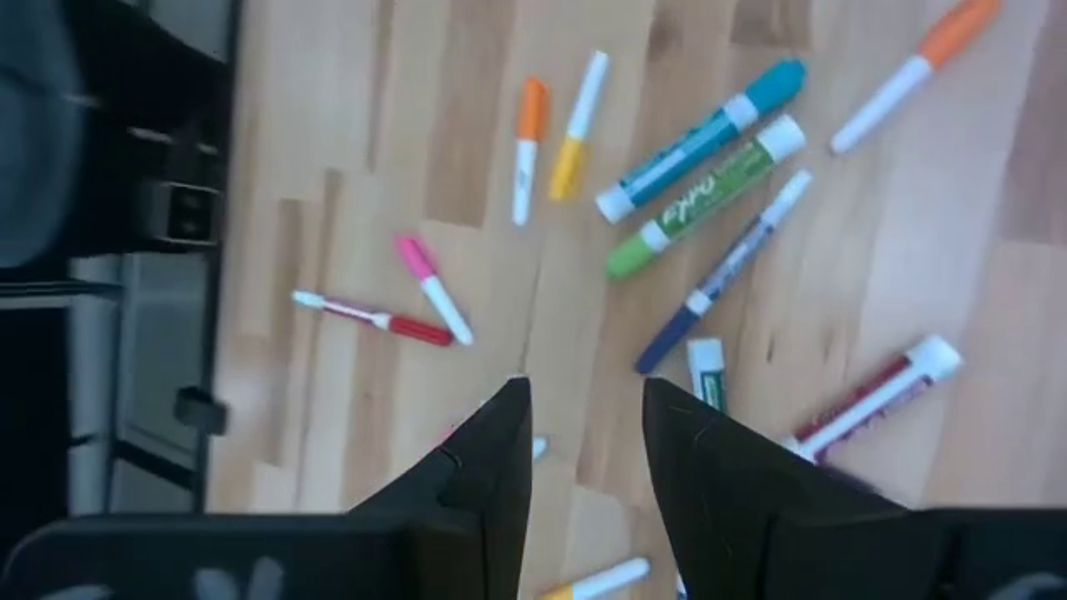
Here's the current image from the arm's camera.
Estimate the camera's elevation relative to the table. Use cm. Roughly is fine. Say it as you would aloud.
Thirty-one centimetres.
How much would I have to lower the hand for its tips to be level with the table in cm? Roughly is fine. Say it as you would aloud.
Twenty-one centimetres.
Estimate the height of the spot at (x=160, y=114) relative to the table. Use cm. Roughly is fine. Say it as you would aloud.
Four centimetres.
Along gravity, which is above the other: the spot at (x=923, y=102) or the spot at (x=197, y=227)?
The spot at (x=197, y=227).
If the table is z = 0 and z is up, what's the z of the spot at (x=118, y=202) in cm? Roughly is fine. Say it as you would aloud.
Six centimetres.
